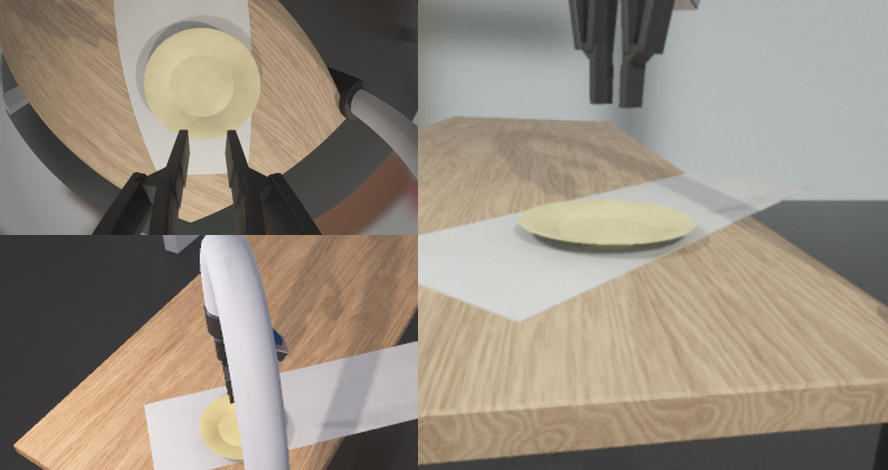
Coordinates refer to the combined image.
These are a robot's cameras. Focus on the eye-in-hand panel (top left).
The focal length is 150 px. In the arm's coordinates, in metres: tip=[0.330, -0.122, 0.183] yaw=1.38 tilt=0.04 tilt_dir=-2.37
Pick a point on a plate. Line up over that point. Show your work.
Plate: at (201, 82)
Going straight down, the gripper lands at: (210, 93)
Gap right in the picture ≈ -0.012 m
Gap up in the picture ≈ 0.015 m
Picture right, in the arm's axes = (cos(yaw), sin(yaw)) = (cos(1.38), sin(1.38)) = (0.190, 0.982)
Picture up, in the arm's axes = (-sin(yaw), cos(yaw)) = (-0.982, 0.190)
Move = gap right × picture right + gap up × picture up = -0.012 × (0.190, 0.982) + 0.015 × (-0.982, 0.190) = (-0.017, -0.009) m
New position = tip + move = (0.330, -0.122) + (-0.017, -0.009) = (0.313, -0.131) m
Distance to move = √((-0.017)² + (-0.009)²) = 0.019 m
Lined up before the move (within 0.02 m)? 0.019 < 0.02, so yes
